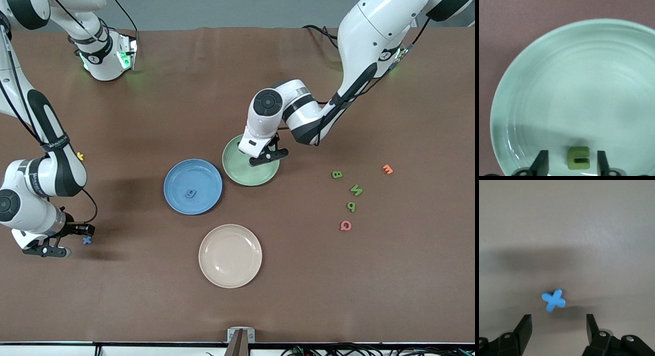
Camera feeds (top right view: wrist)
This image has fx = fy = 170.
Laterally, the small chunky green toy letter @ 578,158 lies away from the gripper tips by 0.5 cm to the right.
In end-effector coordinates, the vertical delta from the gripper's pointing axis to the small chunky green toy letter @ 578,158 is 0.3 cm up.
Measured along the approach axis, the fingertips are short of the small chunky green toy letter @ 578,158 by 1.1 cm.
